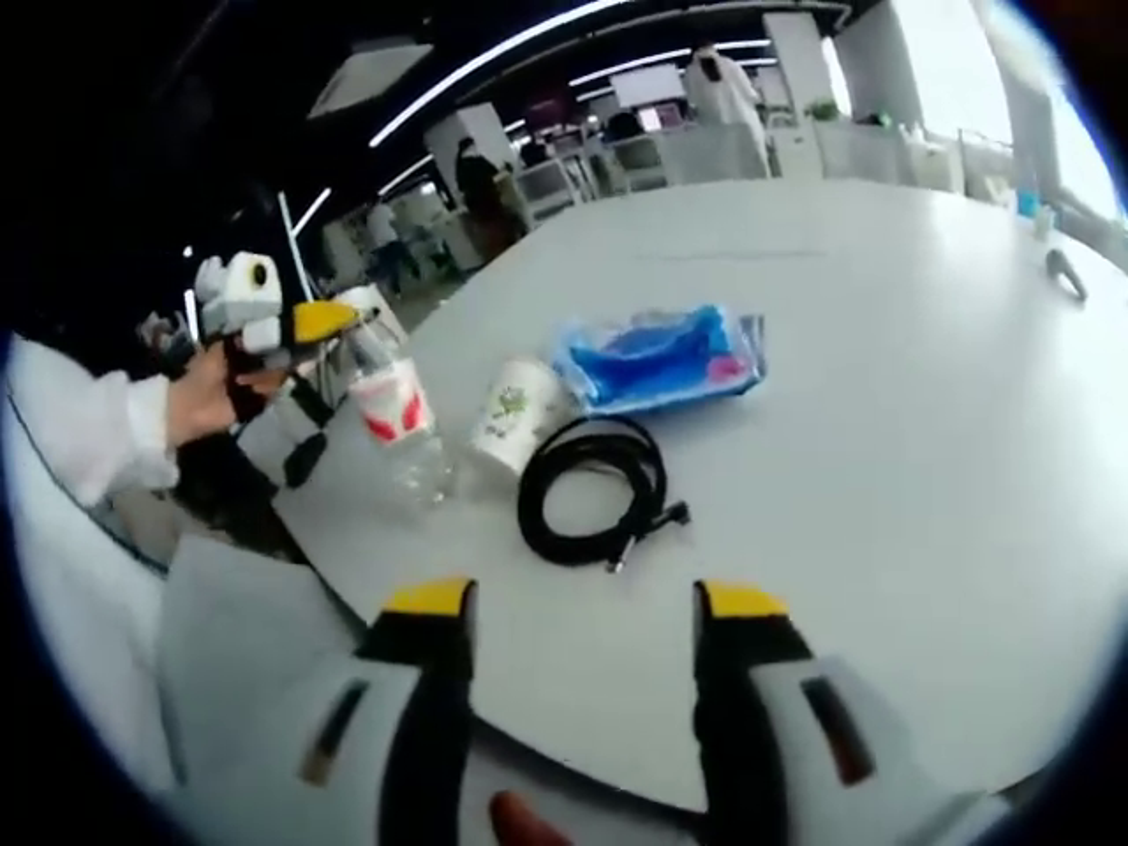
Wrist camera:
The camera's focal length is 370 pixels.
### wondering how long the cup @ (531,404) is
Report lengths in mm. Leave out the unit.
90

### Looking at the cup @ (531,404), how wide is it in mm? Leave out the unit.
57

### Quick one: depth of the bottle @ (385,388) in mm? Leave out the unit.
232

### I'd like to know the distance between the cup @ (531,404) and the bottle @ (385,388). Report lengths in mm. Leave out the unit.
112

